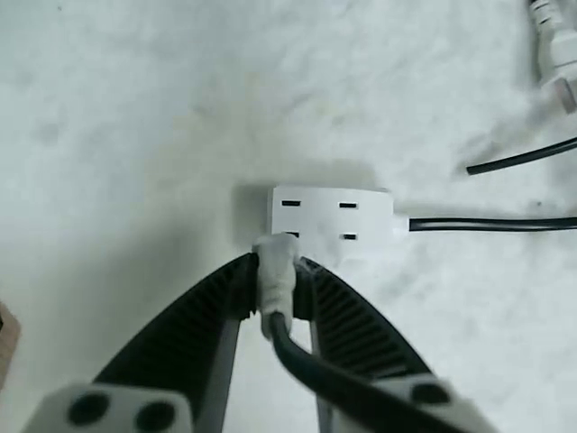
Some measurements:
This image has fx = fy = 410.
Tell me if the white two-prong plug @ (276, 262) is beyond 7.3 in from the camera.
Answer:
no
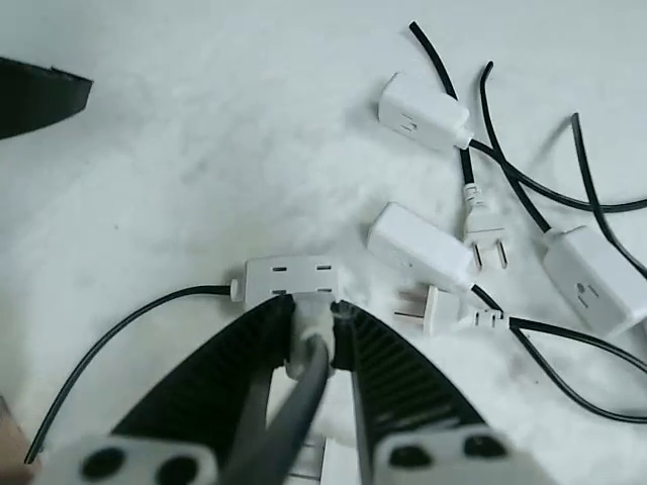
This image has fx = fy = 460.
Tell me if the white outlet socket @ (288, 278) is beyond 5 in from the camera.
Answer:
yes
